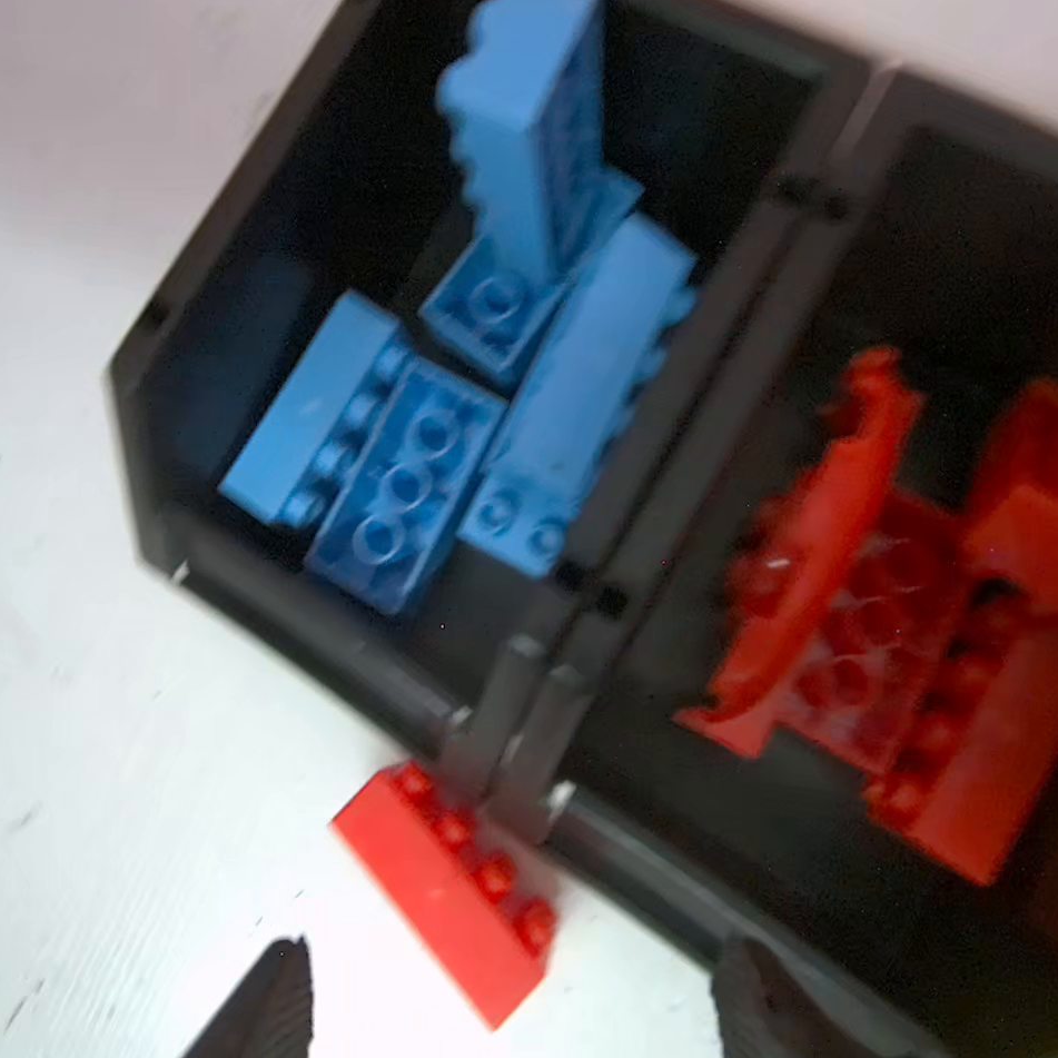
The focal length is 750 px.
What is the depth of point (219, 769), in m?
0.238
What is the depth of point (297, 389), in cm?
22.6
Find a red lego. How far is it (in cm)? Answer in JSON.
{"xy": [446, 881], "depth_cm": 19.9}
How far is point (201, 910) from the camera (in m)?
0.231
